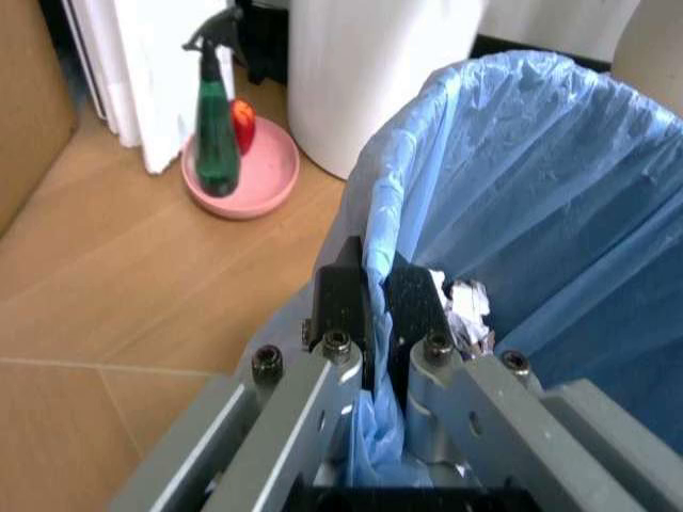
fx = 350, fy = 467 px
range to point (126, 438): 41.4 cm.
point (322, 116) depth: 64.5 cm.
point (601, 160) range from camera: 18.4 cm.
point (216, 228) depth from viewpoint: 58.9 cm.
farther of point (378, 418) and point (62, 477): Point (62, 477).
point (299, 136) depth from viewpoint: 71.4 cm.
